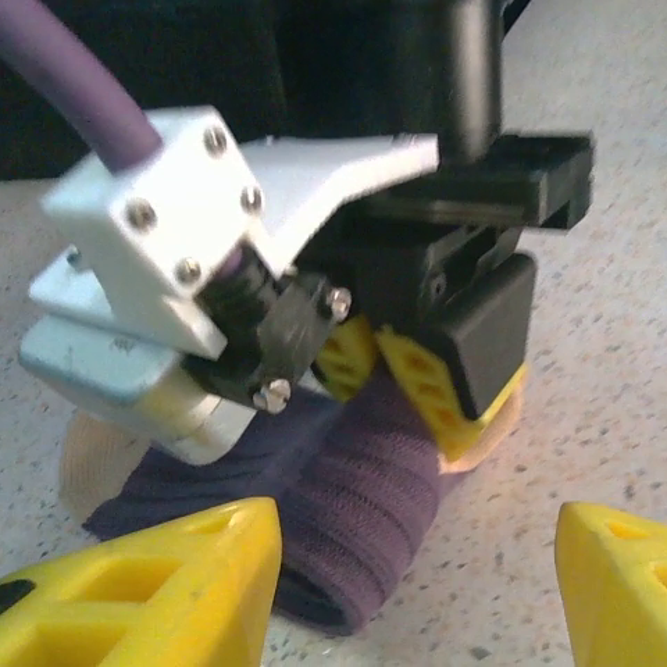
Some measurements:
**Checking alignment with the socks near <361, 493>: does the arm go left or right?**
Should be left.

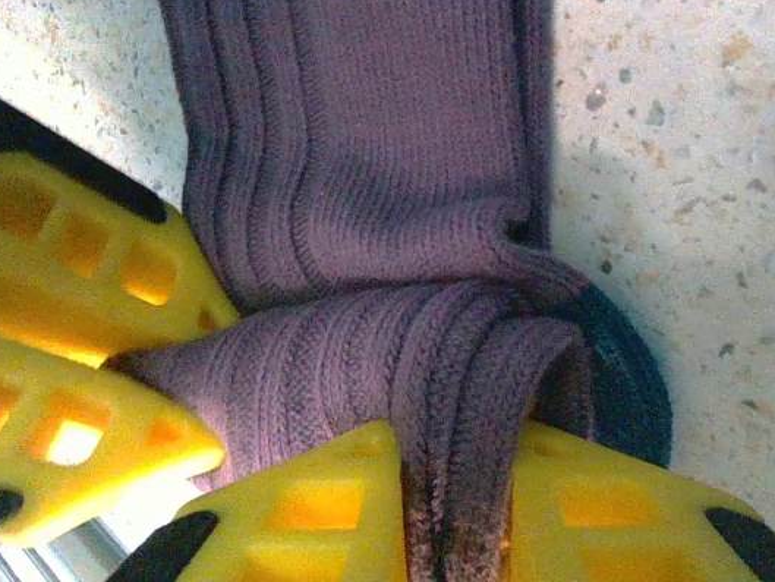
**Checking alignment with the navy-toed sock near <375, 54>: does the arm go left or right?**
Should be left.

